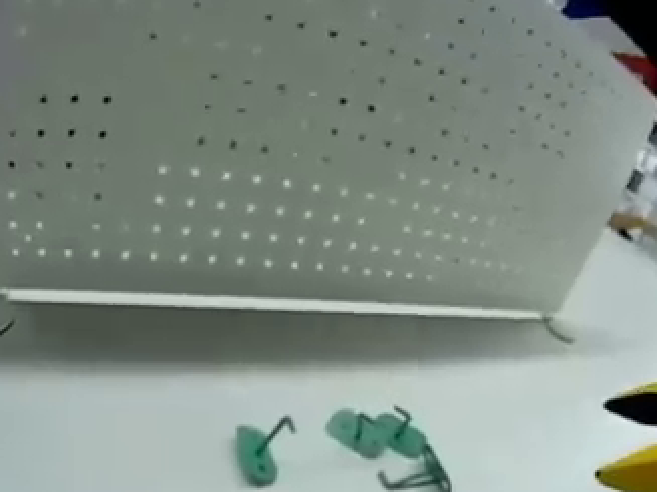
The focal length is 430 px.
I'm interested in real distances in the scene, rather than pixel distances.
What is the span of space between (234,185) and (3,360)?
237mm

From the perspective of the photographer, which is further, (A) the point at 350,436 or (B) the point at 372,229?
(B) the point at 372,229

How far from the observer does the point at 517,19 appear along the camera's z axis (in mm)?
334

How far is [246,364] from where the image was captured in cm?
33.3

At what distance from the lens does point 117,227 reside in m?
0.325

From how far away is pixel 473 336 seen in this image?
470 millimetres

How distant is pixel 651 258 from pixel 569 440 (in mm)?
1773

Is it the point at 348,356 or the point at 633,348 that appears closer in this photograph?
the point at 348,356

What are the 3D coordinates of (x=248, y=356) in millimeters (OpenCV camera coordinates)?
(-68, 90, 344)

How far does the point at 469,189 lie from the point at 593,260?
2.836ft

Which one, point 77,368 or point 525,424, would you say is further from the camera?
point 525,424

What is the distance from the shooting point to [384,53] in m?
0.324

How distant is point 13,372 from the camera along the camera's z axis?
24.9 cm

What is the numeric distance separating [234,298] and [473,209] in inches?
10.15

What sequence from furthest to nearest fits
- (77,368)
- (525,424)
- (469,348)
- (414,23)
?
(469,348)
(525,424)
(414,23)
(77,368)

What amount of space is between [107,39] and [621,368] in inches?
28.60

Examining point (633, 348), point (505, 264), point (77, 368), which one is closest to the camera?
point (77, 368)

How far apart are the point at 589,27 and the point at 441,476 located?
4.232m

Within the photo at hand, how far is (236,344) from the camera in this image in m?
0.354

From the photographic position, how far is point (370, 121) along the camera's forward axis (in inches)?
13.82

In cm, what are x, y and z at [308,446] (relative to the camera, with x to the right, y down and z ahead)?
(-1.6, 13.8, 27.3)

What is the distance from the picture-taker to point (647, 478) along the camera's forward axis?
0.438 feet

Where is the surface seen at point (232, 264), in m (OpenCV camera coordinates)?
(-0.086, 0.015, 0.378)
